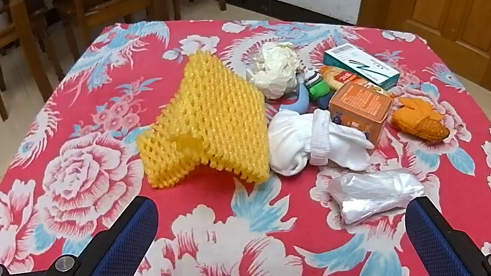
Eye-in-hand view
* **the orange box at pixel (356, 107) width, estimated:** 5.0 centimetres
